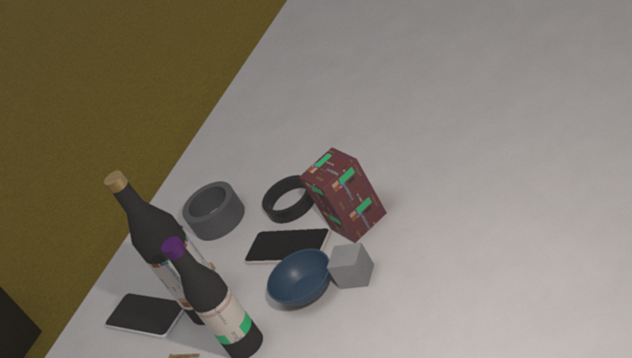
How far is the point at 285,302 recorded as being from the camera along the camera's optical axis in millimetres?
1533

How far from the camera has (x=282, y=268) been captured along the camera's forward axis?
1608mm

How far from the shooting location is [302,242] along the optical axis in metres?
1.67

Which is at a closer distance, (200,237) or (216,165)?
(200,237)

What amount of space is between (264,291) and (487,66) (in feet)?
1.89

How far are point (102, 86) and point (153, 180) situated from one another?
0.86 meters

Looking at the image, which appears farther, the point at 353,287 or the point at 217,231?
the point at 217,231

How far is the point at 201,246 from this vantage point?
1795mm

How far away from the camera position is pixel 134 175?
3453 mm

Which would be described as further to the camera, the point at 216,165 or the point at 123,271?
the point at 216,165

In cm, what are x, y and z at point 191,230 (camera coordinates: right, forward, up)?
(-22.6, 184.3, -9.4)

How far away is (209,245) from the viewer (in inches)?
70.37

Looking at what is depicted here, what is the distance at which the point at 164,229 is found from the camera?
1.53 metres

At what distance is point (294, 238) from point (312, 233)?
3.5cm

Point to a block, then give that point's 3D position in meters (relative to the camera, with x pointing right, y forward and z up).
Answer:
[350, 265], at (0.052, 1.508, -0.130)

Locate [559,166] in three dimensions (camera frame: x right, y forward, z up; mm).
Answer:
(371, 1541, 19)

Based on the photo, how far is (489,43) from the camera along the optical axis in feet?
6.12

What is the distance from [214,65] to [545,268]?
100.20 inches
